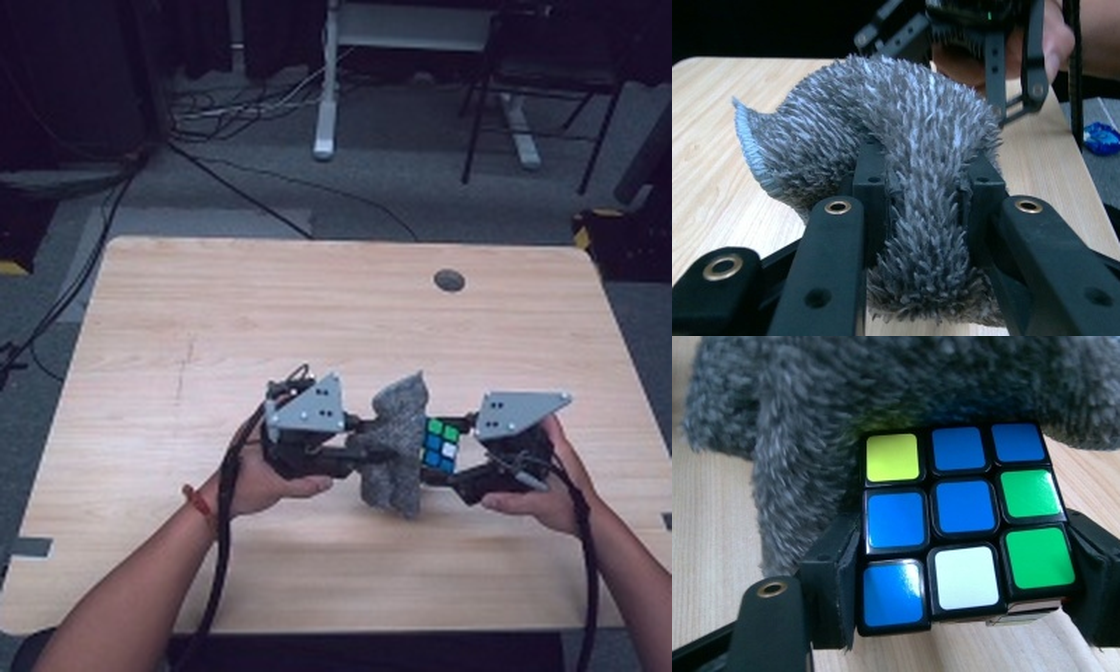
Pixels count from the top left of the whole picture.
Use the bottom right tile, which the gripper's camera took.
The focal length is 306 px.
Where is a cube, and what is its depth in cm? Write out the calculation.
Pixel: (961, 525)
Endpoints: (863, 534), (1065, 517)
Size in pixels = √((1065 − 863)² + (534 − 517)²) = 203 px
Real size ≈ 5.4 cm
Distance from the camera = focal length × real size / size in pixels = 306 × 5.4 / 203 = 8.1 cm
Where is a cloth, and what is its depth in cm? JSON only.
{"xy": [928, 390], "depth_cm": 9.4}
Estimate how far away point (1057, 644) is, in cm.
17.2
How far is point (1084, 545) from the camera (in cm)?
7.4
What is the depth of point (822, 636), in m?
0.07
